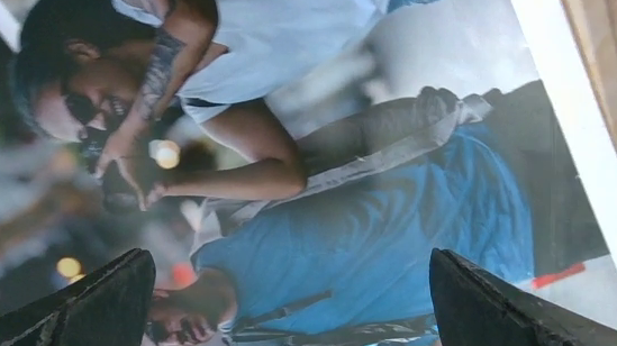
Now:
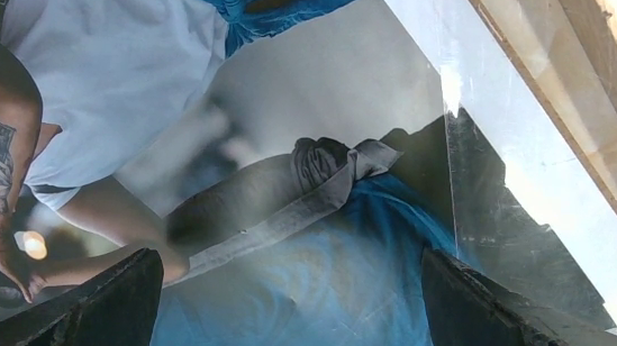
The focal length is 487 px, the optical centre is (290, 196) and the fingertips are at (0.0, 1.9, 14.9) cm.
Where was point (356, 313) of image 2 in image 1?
[431, 237]
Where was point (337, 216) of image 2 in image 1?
[437, 152]
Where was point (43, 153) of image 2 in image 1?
[204, 69]
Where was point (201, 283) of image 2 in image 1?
[313, 202]
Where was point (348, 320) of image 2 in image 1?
[424, 242]
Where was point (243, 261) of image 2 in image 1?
[353, 184]
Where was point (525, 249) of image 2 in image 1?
[567, 196]
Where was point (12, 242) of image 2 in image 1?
[146, 149]
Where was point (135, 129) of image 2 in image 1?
[295, 60]
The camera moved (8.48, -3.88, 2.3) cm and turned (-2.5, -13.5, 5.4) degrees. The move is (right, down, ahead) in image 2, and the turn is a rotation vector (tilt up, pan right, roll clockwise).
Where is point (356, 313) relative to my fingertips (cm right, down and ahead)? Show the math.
Same point in image 1: (431, 237)
Lens distortion: small
Corrected for the turn = (431, 237) rotated by (2.5, 13.5, -5.4) degrees = (569, 198)
Shift in x = 569 - 356 = 213 px
Pixels from centre = 569 - 290 = 279 px
Depth = (focal length * move right - pixels from centre * move ahead) / shift = (487 * 8.48 - 279 * 2.3) / 213 = (4129.76 - 641.7) / 213 = 3488.06 / 213 = 16.4 cm
Right of the camera = (x - centre x) * depth / focal length = (356 - 290) * 16.4 / 487 = 2.2 cm
Down from the camera = (y - centre y) * depth / focal length = (313 - 196) * 16.4 / 487 = 3.9 cm
From the fingertips = (right, down, depth) - fingertips = (2.2, 3.9, 16.4) - (0.0, 1.9, 14.9) = (2.2, 2.0, 1.5) cm
Between the fingers? no
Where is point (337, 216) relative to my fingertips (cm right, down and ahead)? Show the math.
Same point in image 1: (437, 152)
Lens distortion: small
Corrected for the turn = (437, 152) rotated by (2.5, 13.5, -5.4) degrees = (569, 103)
Shift in x = 569 - 337 = 232 px
Pixels from centre = 569 - 290 = 279 px
Depth = (focal length * move right - pixels from centre * move ahead) / shift = (487 * 8.48 - 279 * 2.3) / 232 = (4129.76 - 641.7) / 232 = 3488.06 / 232 = 15.0 cm
Right of the camera = (x - centre x) * depth / focal length = (337 - 290) * 15.0 / 487 = 1.4 cm
Down from the camera = (y - centre y) * depth / focal length = (216 - 196) * 15.0 / 487 = 0.6 cm
From the fingertips = (right, down, depth) - fingertips = (1.4, 0.6, 15.0) - (0.0, 1.9, 14.9) = (1.4, -1.3, 0.1) cm
Between the fingers? maybe
